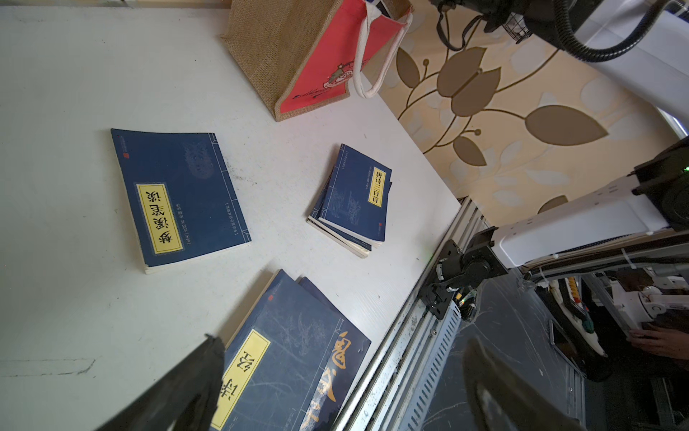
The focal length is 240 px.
<question>Suppose the picture is rotated 360 degrees. Which side of the gripper would the book at pixel (190,223) then be on, right or left? Return JSON.</question>
<answer>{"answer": "left"}</answer>
<question>Is the horizontal gap from the book at pixel (190,223) to the left edge bigger than half the image width? Return JSON.</question>
<answer>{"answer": "no"}</answer>
<question>Which side of the gripper, from the camera's view, would an incorrect description put the yellow label at pixel (166,240) on, right or left? Return JSON.</question>
<answer>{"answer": "right"}</answer>
